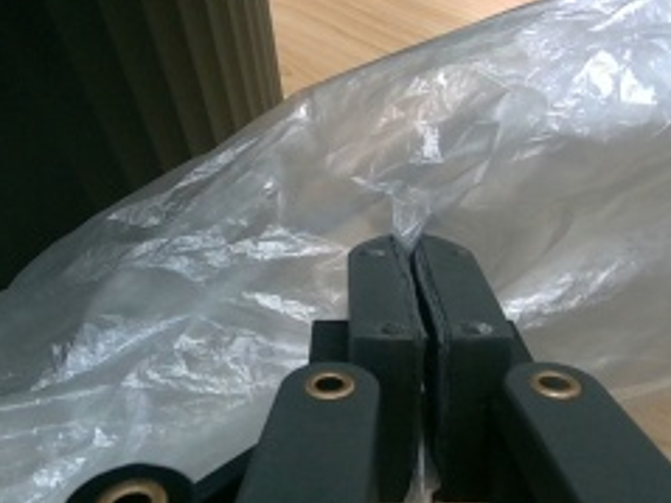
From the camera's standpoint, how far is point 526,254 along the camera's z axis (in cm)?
13.5

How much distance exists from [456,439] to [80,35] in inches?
4.41

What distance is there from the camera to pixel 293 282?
0.454 feet

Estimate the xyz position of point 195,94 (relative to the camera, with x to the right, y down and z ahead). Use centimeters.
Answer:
(-3.7, -4.2, 16.4)

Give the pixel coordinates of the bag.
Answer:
[630, 153]

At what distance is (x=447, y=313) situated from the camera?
8.3 cm

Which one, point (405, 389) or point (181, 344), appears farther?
point (181, 344)

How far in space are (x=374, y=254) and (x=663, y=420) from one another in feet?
0.478

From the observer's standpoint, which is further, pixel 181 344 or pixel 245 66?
pixel 245 66

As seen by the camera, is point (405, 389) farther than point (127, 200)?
No

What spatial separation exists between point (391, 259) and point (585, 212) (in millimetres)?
55

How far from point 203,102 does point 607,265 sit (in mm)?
111

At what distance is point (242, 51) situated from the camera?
0.579 ft

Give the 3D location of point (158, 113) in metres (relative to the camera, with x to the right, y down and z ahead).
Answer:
(-0.045, -0.035, 0.156)

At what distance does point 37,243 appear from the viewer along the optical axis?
15.0 cm

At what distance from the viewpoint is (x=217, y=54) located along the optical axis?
16.5 cm

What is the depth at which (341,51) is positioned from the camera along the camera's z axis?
34.8 centimetres

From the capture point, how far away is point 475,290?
88 millimetres
